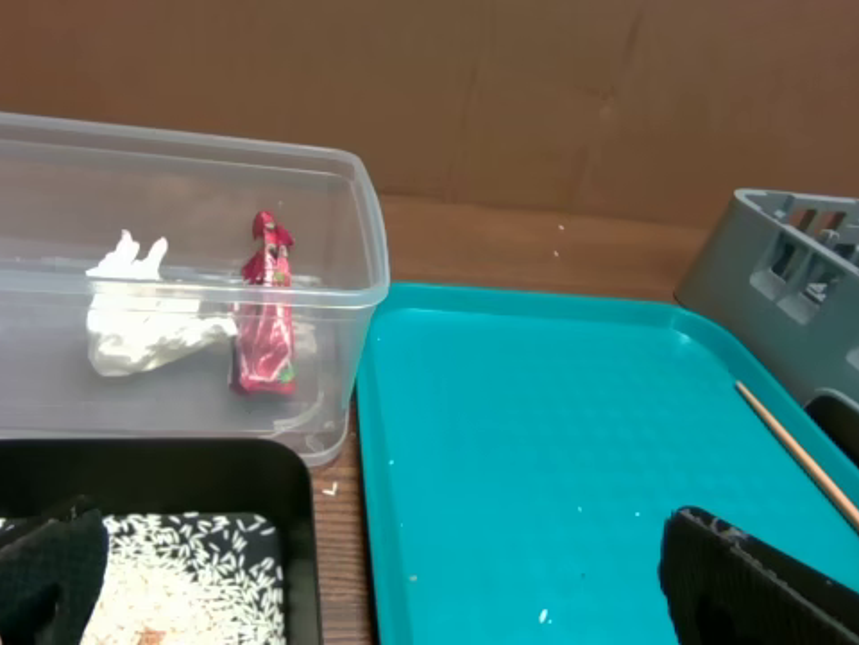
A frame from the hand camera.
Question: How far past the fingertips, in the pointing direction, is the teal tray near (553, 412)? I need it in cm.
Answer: 23.5 centimetres

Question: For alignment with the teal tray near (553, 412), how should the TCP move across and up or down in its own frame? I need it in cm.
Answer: 10.6 centimetres to the right, 14.0 centimetres down

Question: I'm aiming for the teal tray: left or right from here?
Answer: right

